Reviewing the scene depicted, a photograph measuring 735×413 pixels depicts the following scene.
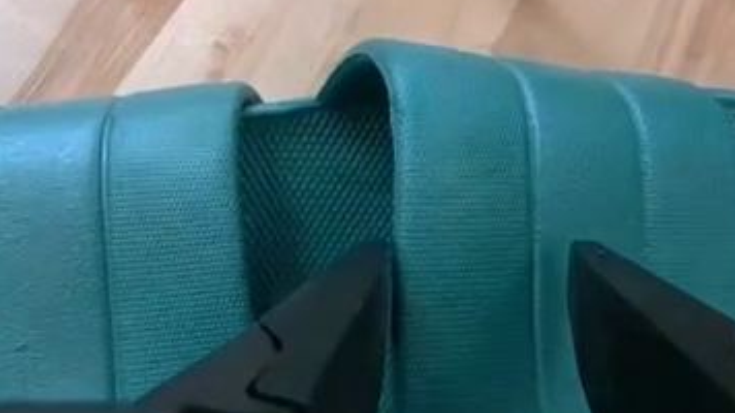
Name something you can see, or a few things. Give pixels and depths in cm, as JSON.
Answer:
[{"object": "strap", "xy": [475, 370], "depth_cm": 10.9}]

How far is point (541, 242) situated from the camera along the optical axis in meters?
0.112

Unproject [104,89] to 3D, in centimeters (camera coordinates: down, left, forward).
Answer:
(-3.3, 7.3, 19.2)

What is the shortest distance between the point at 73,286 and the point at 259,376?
7.0 centimetres

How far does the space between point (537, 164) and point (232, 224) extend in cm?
5.4

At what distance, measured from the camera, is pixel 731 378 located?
6.1 cm

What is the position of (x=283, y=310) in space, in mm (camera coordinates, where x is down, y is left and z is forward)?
(12, 9, 79)

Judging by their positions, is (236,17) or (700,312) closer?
(700,312)

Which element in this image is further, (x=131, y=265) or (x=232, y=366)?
(x=131, y=265)

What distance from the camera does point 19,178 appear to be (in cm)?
12.3

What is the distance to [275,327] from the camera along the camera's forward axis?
0.245ft

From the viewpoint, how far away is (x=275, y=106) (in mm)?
129

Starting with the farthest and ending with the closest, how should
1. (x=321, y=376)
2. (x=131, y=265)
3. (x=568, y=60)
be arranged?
1. (x=568, y=60)
2. (x=131, y=265)
3. (x=321, y=376)

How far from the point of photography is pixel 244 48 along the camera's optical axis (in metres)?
0.202

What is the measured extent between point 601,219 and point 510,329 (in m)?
0.026

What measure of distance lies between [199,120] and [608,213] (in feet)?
0.249

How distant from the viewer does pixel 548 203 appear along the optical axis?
113mm

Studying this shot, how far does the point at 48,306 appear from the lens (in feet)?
0.399
